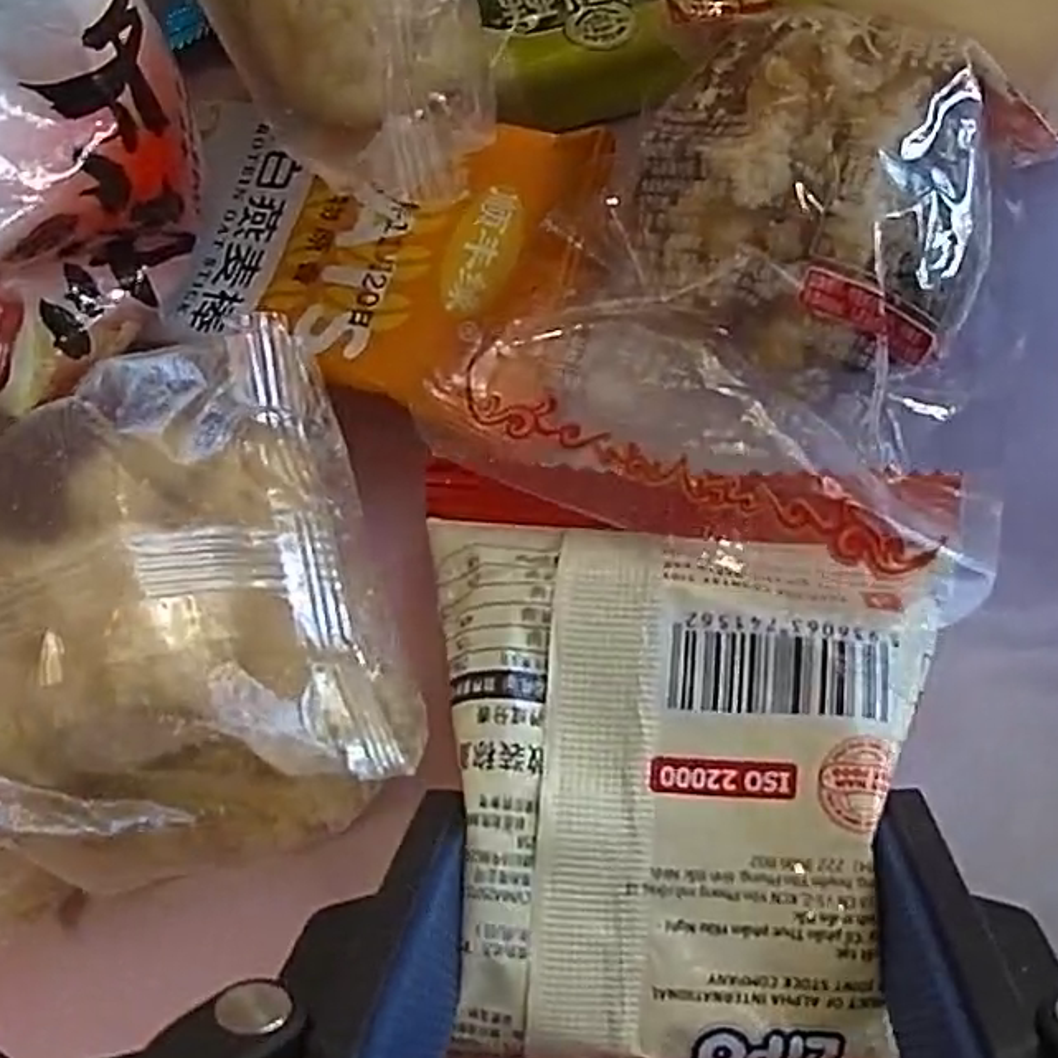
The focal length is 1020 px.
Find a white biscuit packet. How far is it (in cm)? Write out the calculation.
Location: (677, 723)
Edges: (463, 774), (882, 808)
Size in the image = √((882 − 463)² + (808 − 774)²) = 420 px
Physical size ≈ 4.8 cm
Distance from the camera = focal length × physical size ÷ size in the image = 1020 × 4.8 ÷ 420 = 11.7 cm
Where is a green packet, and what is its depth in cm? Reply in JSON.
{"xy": [585, 0], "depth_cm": 14.4}
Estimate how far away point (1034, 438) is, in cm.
13.9
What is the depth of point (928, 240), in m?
0.12
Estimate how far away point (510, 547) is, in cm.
12.2
